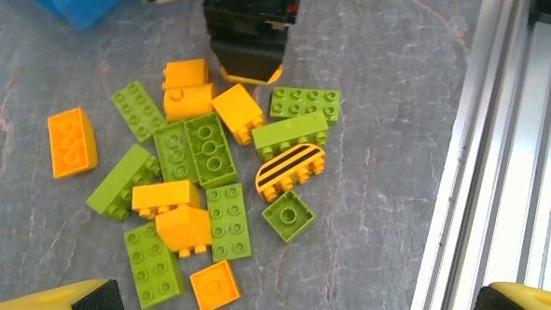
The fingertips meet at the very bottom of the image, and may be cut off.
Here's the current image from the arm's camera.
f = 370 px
Compute the distance along the gripper's forward axis from the finger tips to the hollow orange plastic brick at <73, 150>. Report lengths in m. Round it. 0.23 m along the approach axis.
Give the lateral move that would center the gripper on the hollow orange plastic brick at <73, 150>. Report lengths in m. Round it. Something like 0.21 m to the left.
